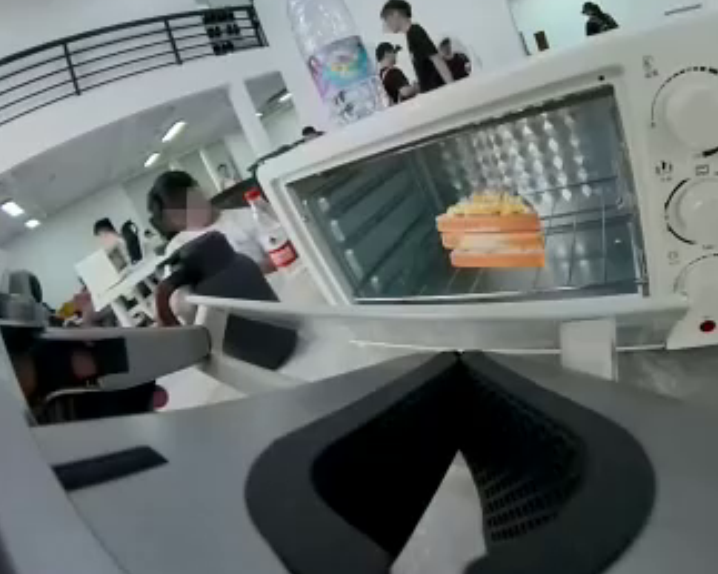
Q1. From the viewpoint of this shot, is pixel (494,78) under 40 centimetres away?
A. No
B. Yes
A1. B

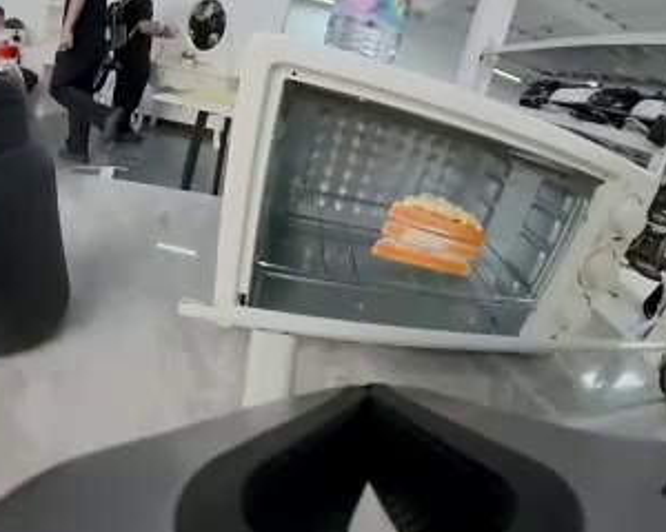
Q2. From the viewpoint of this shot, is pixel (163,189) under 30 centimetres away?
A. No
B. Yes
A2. A

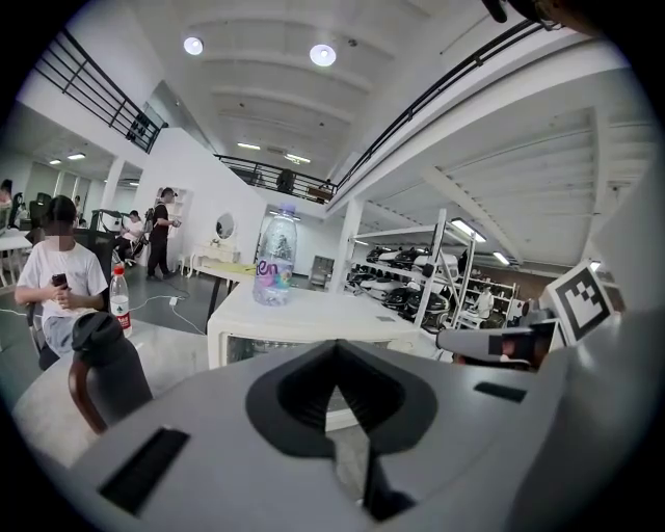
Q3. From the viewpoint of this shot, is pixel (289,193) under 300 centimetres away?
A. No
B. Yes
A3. A

